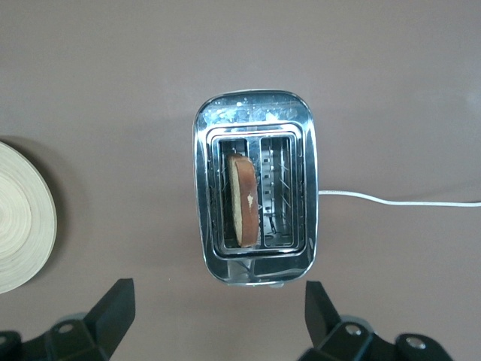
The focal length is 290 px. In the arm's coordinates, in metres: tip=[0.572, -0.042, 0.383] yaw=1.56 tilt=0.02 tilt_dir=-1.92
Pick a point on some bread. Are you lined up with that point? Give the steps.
Bread: at (245, 201)
Going straight down, the gripper lands at: (235, 216)
Gap right in the picture ≈ 0.013 m
Gap up in the picture ≈ 0.022 m
Picture right, in the arm's axes = (cos(yaw), sin(yaw)) = (cos(1.56), sin(1.56)) = (0.011, 1.000)
Picture up, in the arm's axes = (-sin(yaw), cos(yaw)) = (-1.000, 0.011)
Move = gap right × picture right + gap up × picture up = 0.013 × (0.011, 1.000) + 0.022 × (-1.000, 0.011) = (-0.022, 0.013) m
Goal = tip + move = (0.572, -0.042) + (-0.022, 0.013) = (0.550, -0.029) m
Length of the move = √((-0.022)² + 0.013²) = 0.026 m
Lined up (within 0.02 m)? 0.026 ≥ 0.02, so no
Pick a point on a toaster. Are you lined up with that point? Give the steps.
Toaster: at (255, 189)
Going straight down, the gripper lands at: (235, 216)
Gap right in the picture ≈ 0.024 m
Gap up in the picture ≈ 0.034 m
Picture right, in the arm's axes = (cos(yaw), sin(yaw)) = (cos(1.56), sin(1.56)) = (0.011, 1.000)
Picture up, in the arm's axes = (-sin(yaw), cos(yaw)) = (-1.000, 0.011)
Move = gap right × picture right + gap up × picture up = 0.024 × (0.011, 1.000) + 0.034 × (-1.000, 0.011) = (-0.034, 0.024) m
Goal = tip + move = (0.572, -0.042) + (-0.034, 0.024) = (0.538, -0.018) m
Length of the move = √((-0.034)² + 0.024²) = 0.042 m
Lined up (within 0.02 m)? 0.042 ≥ 0.02, so no
